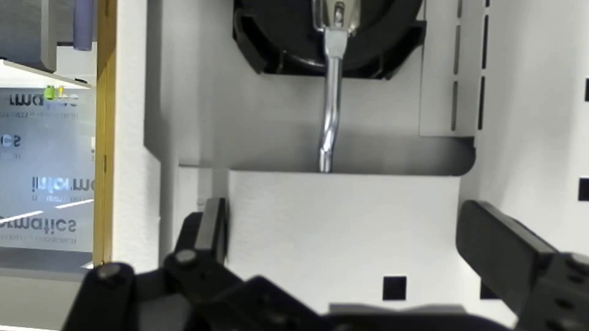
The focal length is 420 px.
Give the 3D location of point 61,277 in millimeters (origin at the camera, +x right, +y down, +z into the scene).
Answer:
(-1550, 746, 2684)

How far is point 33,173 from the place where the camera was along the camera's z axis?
2711 mm

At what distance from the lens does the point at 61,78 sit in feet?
7.038

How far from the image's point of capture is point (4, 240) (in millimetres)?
2722

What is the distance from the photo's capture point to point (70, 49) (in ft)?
8.743

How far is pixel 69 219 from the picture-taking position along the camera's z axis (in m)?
2.695

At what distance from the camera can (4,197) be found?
2.721 metres

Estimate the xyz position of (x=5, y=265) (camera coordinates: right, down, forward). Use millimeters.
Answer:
(-1974, 686, 2718)

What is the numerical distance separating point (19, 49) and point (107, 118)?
2.524 ft

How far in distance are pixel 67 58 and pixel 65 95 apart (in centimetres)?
24.4

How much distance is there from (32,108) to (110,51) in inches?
28.11

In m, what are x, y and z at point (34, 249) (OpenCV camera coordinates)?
(-1.762, 0.568, 2.709)

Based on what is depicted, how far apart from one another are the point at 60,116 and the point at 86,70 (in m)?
0.365

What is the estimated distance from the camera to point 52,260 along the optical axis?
270.0 cm

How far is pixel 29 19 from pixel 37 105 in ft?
1.855

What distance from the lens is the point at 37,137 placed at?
8.898ft

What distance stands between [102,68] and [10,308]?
1.743m

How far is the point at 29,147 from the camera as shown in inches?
106.83
